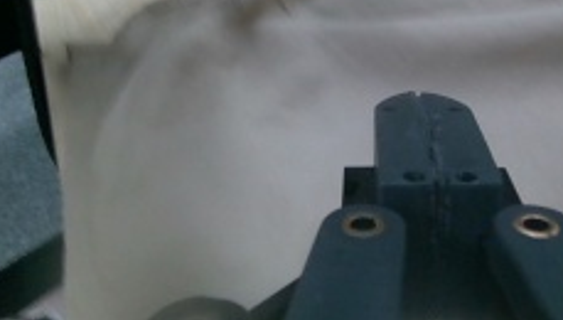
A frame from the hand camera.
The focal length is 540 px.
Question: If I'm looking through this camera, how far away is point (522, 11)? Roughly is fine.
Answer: Point (522, 11) sits 24cm from the camera.

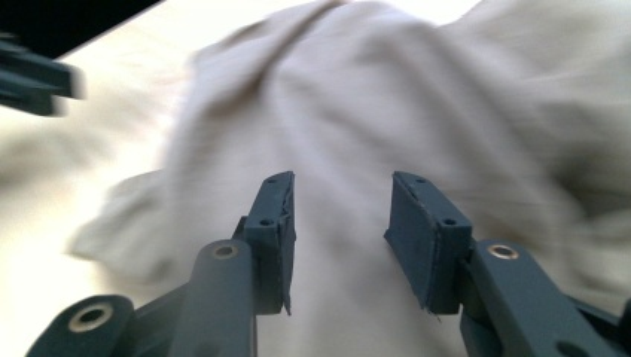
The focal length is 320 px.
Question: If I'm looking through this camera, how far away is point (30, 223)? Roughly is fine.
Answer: Point (30, 223) sits 24cm from the camera.

